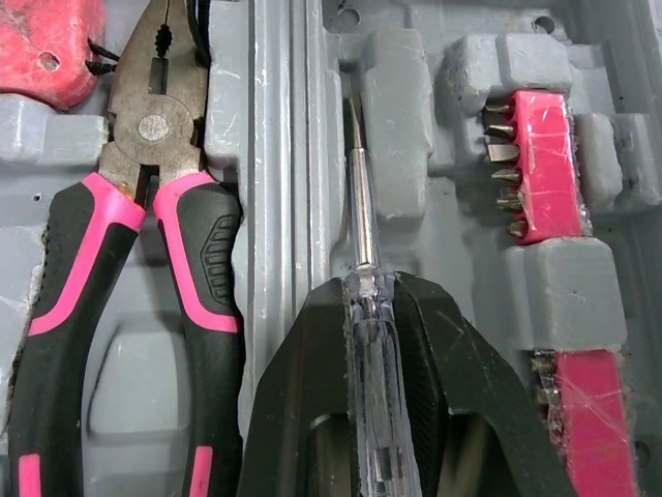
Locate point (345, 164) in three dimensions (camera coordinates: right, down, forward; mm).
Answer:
(4, -25, 116)

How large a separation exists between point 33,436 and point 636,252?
17.1cm

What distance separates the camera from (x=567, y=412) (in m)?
0.103

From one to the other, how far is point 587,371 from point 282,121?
104mm

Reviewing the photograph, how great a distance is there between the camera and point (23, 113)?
0.108 metres

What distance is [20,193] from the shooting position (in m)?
0.115

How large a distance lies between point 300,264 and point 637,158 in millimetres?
108

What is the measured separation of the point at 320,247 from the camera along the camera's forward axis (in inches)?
4.21

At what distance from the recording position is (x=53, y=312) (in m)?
0.097

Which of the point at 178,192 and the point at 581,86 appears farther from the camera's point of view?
the point at 581,86

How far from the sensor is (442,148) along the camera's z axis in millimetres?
125

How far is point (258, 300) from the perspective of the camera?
10.3cm

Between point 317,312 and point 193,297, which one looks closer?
point 317,312

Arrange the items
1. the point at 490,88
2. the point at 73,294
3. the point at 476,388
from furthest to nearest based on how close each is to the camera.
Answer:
the point at 490,88 > the point at 73,294 > the point at 476,388

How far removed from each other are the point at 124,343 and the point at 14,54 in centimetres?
8.4

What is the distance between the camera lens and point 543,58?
0.406ft

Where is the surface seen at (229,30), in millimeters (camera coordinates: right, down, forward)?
(-30, -64, 117)

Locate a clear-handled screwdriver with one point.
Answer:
[358,186]
